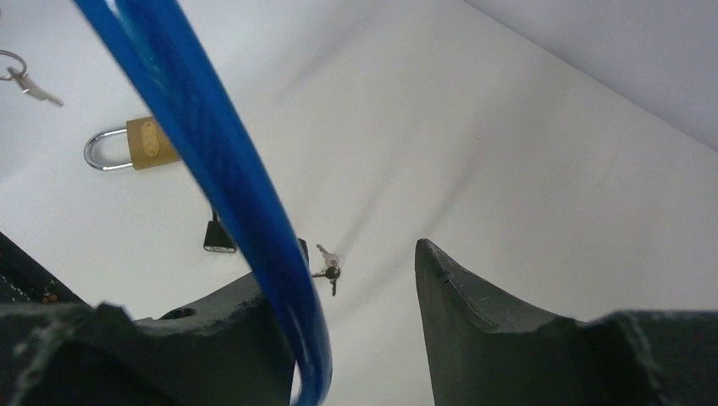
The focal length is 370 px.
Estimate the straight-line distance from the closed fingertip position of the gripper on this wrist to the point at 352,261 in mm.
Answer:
281

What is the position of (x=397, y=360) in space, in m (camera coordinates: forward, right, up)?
(0.390, 0.038, -0.169)

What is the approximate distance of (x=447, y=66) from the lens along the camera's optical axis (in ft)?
1.873

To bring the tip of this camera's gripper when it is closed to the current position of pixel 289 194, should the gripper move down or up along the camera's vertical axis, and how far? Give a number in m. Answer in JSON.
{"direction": "up", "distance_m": 0.028}

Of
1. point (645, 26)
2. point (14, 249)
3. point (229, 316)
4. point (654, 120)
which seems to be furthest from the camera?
point (654, 120)

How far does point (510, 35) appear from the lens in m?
0.622

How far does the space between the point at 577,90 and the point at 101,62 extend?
2.335 ft

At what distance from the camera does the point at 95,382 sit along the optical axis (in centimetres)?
3.7

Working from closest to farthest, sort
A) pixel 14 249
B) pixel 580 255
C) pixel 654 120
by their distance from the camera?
pixel 14 249 < pixel 580 255 < pixel 654 120

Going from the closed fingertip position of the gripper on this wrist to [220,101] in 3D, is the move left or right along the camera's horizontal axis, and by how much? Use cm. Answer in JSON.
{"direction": "left", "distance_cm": 2.2}

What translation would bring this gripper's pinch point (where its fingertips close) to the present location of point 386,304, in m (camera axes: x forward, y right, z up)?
(0.262, 0.028, -0.097)

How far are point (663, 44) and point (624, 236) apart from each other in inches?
11.52

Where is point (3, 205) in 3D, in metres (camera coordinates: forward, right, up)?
(0.395, -0.392, -0.002)

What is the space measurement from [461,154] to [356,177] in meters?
0.156

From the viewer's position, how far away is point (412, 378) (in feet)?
1.263

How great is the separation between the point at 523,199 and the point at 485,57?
0.253m

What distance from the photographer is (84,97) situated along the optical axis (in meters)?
0.459

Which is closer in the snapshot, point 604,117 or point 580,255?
point 580,255

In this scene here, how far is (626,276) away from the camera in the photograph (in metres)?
0.470

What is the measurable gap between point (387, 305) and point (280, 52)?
0.389 m

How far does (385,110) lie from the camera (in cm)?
51.9

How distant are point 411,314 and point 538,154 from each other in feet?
0.997

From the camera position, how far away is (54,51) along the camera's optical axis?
48.0 centimetres

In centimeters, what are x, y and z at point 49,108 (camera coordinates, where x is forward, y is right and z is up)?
(44.6, -38.7, 11.8)

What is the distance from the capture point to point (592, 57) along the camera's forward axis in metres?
0.596

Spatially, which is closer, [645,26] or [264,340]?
[264,340]

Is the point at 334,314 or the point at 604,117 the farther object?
the point at 604,117
